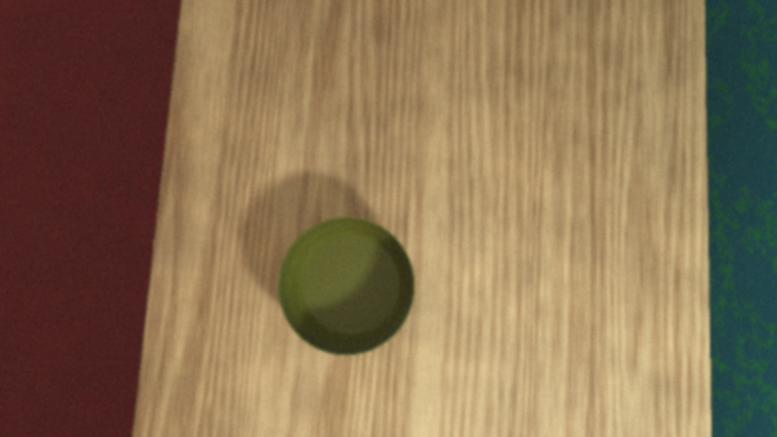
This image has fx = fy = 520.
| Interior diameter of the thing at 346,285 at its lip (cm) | 12.2 centimeters |
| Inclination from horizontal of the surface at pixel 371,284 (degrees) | 0° |
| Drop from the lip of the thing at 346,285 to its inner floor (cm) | 5.2 centimeters |
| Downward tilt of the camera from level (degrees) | 84° |
